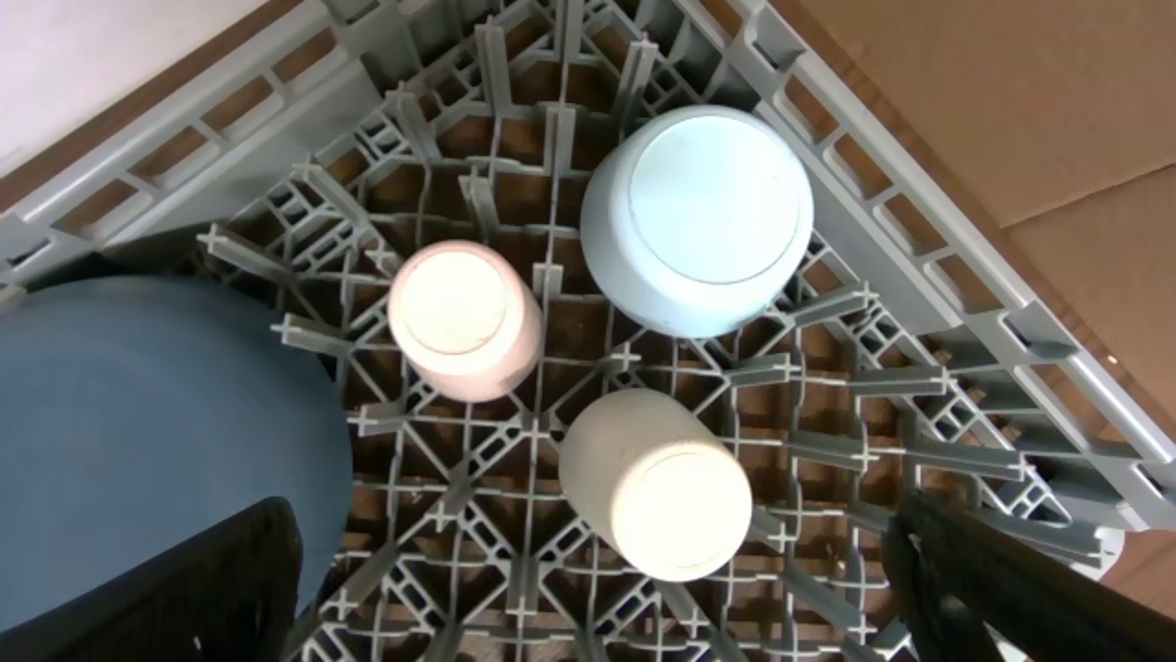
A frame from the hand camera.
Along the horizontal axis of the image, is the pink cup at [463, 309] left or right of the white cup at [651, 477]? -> Left
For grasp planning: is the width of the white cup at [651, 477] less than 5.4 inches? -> Yep
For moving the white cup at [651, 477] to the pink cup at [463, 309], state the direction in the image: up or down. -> Up
